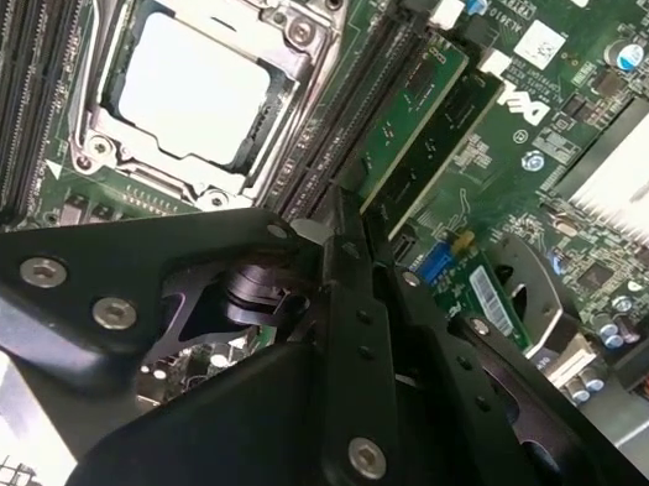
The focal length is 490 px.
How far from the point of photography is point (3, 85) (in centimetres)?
16.6

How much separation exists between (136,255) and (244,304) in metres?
0.032

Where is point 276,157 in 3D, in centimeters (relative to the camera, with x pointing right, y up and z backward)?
(-1.8, 3.2, -18.2)

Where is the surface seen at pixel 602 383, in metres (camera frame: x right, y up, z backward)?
(0.136, -0.069, -0.240)

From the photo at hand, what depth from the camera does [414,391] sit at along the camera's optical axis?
94mm

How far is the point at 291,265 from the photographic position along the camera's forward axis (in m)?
0.120

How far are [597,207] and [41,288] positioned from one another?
18.2cm

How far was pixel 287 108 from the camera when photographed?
171 millimetres

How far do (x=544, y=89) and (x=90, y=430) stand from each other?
0.171 meters

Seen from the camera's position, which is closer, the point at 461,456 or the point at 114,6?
the point at 461,456

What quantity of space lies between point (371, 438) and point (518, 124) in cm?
14.5

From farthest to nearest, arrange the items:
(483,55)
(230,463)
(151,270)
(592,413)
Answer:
(592,413), (483,55), (151,270), (230,463)

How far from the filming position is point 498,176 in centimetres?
18.9

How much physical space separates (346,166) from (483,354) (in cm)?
9.1

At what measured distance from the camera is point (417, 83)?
16.1 cm

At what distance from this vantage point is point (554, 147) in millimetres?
183

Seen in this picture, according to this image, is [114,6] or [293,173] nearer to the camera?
[114,6]

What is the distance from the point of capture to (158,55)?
15.7 centimetres

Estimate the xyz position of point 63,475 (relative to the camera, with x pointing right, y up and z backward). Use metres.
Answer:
(-0.035, -0.032, -0.065)

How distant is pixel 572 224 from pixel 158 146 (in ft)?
0.541

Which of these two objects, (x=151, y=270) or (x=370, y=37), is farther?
(x=370, y=37)

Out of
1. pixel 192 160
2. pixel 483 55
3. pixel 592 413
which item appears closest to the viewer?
pixel 483 55

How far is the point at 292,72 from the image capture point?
6.42 inches
